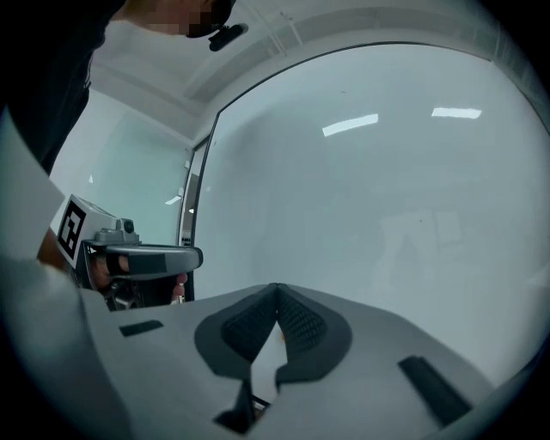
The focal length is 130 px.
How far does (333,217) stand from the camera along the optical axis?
162 mm

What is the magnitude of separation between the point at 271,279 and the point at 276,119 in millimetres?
318

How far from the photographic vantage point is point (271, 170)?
0.226 m

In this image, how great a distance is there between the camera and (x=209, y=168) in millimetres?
348

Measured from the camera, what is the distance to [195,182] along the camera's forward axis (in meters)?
1.547

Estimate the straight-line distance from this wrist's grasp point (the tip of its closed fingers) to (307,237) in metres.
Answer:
0.090

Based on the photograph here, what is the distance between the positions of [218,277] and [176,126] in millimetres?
2060

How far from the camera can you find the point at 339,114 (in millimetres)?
174

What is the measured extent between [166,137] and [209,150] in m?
1.359

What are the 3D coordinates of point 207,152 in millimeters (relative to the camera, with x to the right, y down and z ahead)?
(-229, -224, 377)

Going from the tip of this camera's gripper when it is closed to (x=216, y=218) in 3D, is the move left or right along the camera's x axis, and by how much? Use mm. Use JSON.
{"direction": "left", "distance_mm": 129}

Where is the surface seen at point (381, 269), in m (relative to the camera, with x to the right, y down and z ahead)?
(0.125, 0.060, 0.123)

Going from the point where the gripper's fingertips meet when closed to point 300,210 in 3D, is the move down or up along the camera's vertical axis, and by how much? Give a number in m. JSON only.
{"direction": "up", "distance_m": 0.065}

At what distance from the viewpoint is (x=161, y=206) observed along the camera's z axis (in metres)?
1.049

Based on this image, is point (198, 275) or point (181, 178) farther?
point (181, 178)

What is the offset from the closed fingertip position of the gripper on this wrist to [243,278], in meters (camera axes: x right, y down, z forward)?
(-0.052, 0.055, 0.113)

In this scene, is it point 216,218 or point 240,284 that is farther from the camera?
point 216,218

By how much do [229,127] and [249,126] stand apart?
4.29 inches

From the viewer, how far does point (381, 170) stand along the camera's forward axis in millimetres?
136

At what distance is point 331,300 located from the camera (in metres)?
0.073

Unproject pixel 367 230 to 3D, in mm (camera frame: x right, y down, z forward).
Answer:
(111, 14, 139)

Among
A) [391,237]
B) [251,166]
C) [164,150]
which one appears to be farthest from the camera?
[164,150]

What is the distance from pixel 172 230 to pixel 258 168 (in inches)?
54.76

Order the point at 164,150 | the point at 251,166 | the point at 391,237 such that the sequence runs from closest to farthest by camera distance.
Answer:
the point at 391,237 → the point at 251,166 → the point at 164,150

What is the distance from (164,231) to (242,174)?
4.365ft

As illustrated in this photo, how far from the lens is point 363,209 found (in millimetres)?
144
